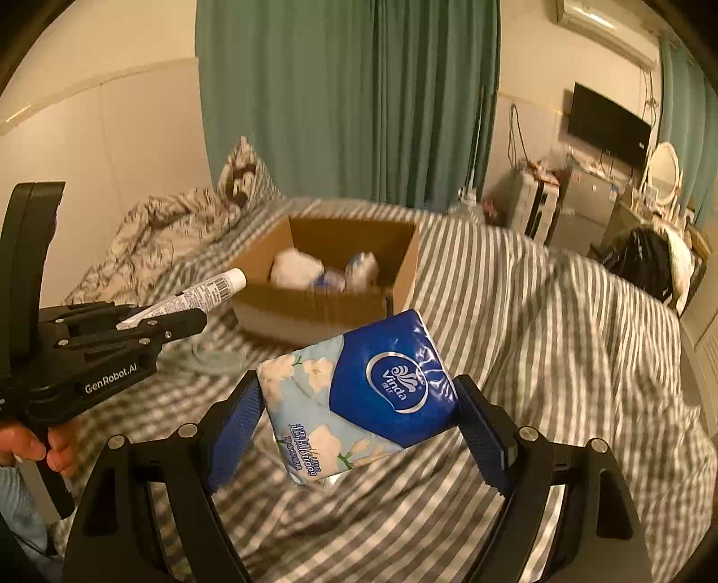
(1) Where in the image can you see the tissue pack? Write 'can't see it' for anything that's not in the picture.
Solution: (x=359, y=395)
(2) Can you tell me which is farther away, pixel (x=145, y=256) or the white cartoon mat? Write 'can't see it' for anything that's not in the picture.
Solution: can't see it
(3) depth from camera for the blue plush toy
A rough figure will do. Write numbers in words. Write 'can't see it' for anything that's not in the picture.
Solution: can't see it
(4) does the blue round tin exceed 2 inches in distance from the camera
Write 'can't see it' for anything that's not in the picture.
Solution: can't see it
